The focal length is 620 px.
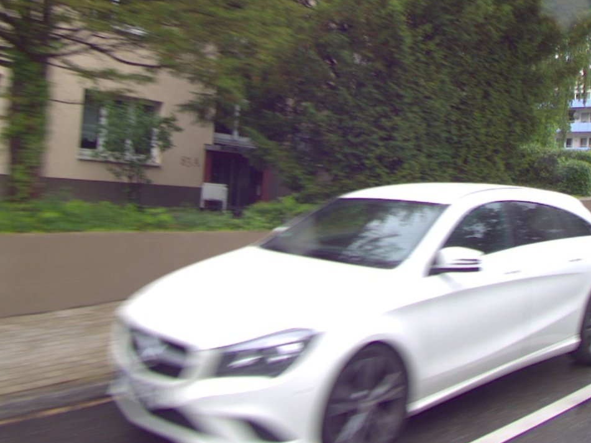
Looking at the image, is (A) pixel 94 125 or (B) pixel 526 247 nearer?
(B) pixel 526 247

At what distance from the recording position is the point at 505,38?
10.1 meters

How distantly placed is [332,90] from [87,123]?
668 centimetres

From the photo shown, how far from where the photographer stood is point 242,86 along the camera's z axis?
29.0 feet

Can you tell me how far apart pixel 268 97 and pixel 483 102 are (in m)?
3.52

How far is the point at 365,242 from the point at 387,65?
3962mm

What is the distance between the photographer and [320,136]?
8.97 m

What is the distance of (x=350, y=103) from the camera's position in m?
8.73

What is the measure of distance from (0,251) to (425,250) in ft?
11.9

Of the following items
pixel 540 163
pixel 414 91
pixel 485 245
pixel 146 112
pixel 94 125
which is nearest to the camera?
pixel 485 245

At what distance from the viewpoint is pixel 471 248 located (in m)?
4.83

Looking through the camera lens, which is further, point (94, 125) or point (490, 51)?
point (94, 125)

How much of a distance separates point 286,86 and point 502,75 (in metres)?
3.68

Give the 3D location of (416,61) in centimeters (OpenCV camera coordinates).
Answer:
(171, -217, 850)

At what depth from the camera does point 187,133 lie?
14621 mm

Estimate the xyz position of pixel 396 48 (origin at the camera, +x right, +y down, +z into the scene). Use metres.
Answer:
(1.39, -2.28, 8.26)

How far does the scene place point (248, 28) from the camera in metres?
6.38

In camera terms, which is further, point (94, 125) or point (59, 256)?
point (94, 125)

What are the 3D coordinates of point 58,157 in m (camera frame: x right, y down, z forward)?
(-4.79, -1.26, 12.59)

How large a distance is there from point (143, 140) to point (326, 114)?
18.3 feet

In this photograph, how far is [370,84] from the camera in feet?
27.7

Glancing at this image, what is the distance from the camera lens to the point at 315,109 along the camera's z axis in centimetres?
931

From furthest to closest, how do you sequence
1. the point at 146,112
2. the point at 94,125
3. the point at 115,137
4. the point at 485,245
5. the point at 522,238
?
the point at 146,112
the point at 94,125
the point at 115,137
the point at 485,245
the point at 522,238
